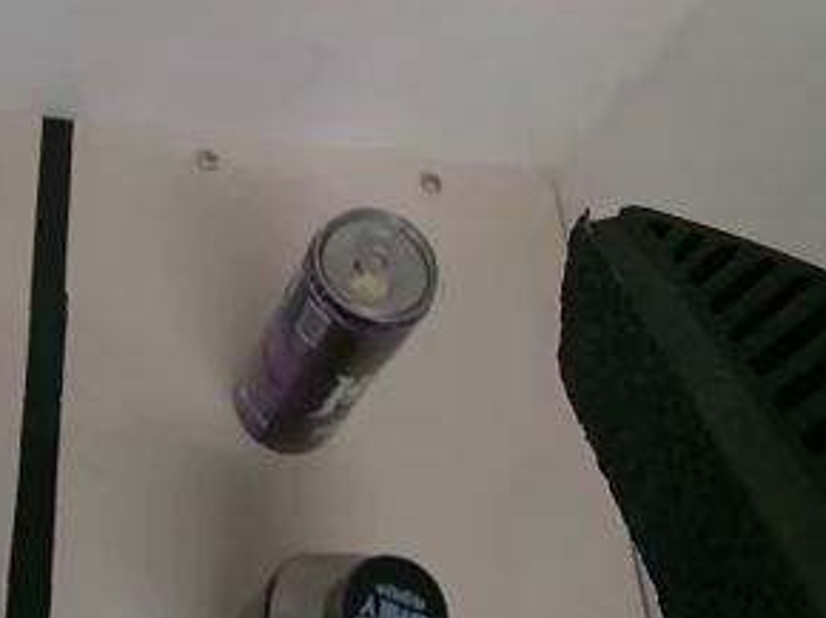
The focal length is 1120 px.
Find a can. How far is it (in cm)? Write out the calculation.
Location: (363, 289)
Opposite edges: (284, 304), (389, 360)
Apparent size = sqrt((389 - 284)^2 + (360 - 304)^2) = 119 px
True size: about 5.1 cm
Distance = focal length * true size / apparent size = 1120 * 5.1 / 119 = 48.0 cm
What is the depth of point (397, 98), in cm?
65.8
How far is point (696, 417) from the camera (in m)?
0.083
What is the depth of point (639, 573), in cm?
58.3
